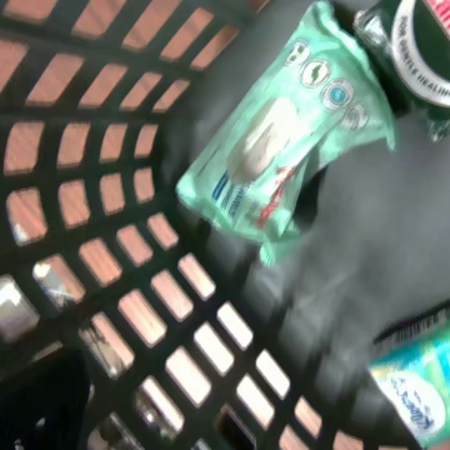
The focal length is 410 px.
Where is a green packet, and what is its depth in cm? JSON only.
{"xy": [314, 111], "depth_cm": 16.8}
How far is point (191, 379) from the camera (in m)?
0.192
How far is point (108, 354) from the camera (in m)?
0.174
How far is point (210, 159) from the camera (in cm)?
19.5
